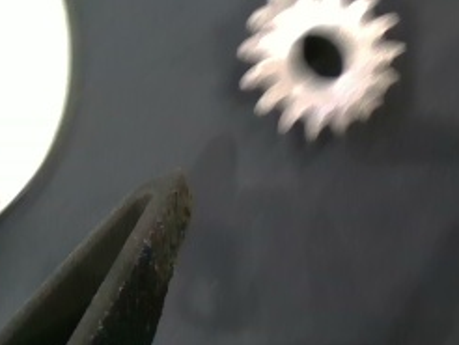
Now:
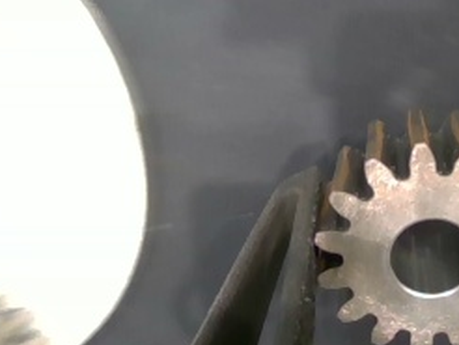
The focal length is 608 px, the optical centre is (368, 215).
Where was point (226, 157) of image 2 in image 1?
[141, 25]
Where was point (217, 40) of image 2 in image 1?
out of view
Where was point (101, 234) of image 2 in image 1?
[41, 91]
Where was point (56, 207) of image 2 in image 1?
[3, 69]
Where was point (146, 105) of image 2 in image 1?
out of view
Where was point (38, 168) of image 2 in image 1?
out of view
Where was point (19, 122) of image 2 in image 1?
out of view
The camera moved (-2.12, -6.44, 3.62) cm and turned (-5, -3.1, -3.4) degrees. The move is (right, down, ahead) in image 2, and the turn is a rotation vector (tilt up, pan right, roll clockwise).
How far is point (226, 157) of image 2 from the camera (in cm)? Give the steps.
Match in image 1: (141, 25)
Lens distortion: small
Without the rotation = (141, 25) rotated by (5, 3.1, 3.4) degrees = (184, -43)
Disparity in y = -43 − 157 = -200 px
Pixels from centre = -43 − 215 = -258 px
Depth = (focal length × move down − pixels from centre × move ahead) / disparity = (608 × (-6.44) − (-258) × 3.62) / (-200) = (-3915.52 − (-933.96)) / (-200) = -2981.56 / (-200) = 14.9 cm
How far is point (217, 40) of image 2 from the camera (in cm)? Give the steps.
Match in image 1: out of view, so can't triangulate
Estimated depth ≈ 13.7 cm
